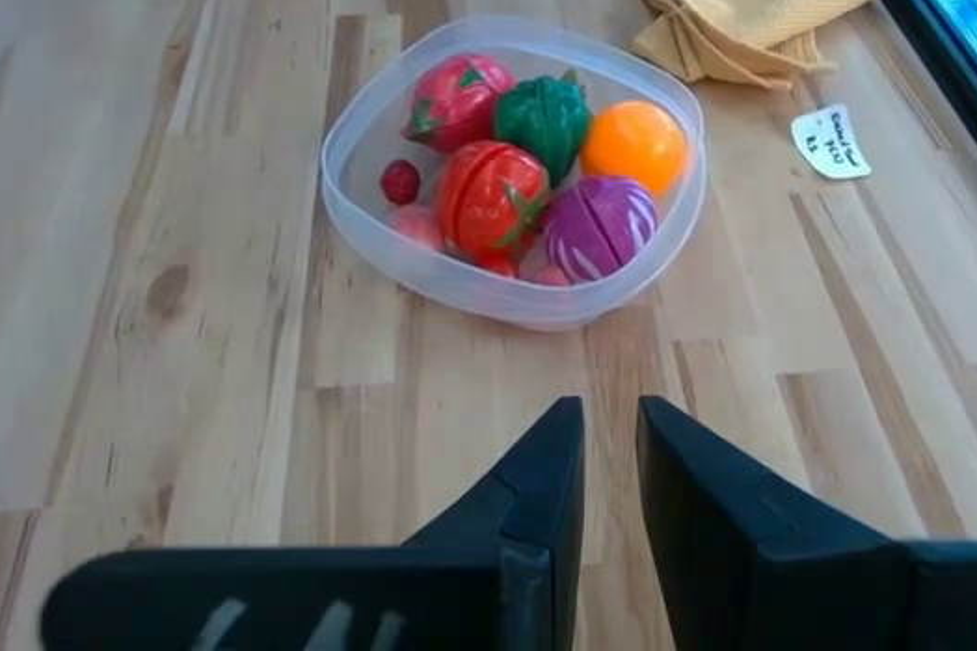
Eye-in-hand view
### How broad is the produce at (460, 90)?
43 millimeters

### Depth reading at the tupperware?
281 millimeters

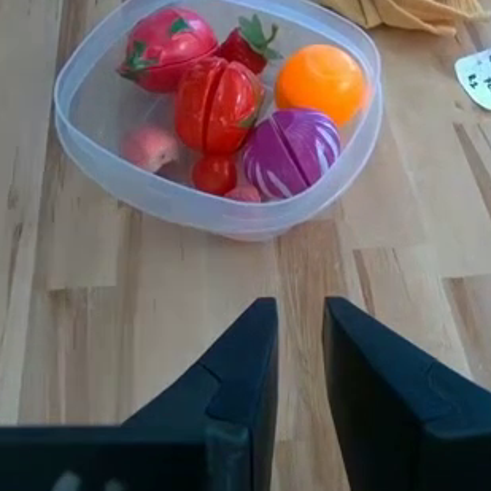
### Depth reading at the produce at (291, 150)?
275 millimeters

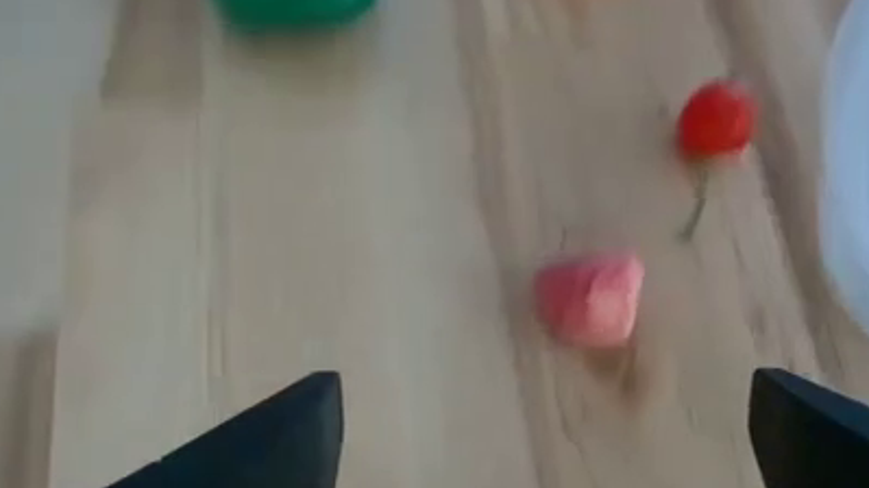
### Depth reading at the small pink toy fruit at (589, 286)?
198 millimeters

